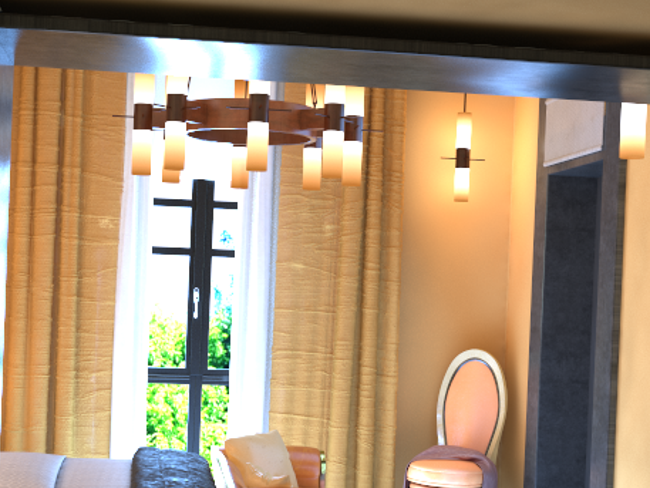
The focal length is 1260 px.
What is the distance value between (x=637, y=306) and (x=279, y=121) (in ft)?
6.06

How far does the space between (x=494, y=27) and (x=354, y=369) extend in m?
4.29

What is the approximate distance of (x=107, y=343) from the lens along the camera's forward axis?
735 centimetres

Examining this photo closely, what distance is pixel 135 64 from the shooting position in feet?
12.4

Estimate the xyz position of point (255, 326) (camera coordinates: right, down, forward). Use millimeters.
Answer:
(-413, 490, 7456)

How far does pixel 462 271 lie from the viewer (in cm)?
781

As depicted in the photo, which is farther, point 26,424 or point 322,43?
point 26,424

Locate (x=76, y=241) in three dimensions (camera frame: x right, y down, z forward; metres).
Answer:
(-1.44, -0.02, 7.28)

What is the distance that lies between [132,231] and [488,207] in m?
2.20

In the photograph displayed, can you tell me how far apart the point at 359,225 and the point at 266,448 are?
5.26 ft

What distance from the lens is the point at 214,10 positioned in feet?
11.2

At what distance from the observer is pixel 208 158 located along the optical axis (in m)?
7.84

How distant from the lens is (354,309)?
749cm

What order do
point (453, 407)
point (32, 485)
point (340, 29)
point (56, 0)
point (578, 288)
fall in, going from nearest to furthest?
1. point (56, 0)
2. point (340, 29)
3. point (32, 485)
4. point (578, 288)
5. point (453, 407)

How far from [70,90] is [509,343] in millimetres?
3041

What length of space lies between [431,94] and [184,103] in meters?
2.79

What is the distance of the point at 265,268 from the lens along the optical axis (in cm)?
748

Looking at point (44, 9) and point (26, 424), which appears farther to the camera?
point (26, 424)

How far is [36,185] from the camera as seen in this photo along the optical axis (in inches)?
286

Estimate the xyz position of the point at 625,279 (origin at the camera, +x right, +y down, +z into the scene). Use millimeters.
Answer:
(1414, 169, 5961)

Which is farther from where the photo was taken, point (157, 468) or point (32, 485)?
point (157, 468)

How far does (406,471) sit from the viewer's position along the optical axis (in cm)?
726

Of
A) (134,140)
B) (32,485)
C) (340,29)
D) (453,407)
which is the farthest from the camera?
(453,407)
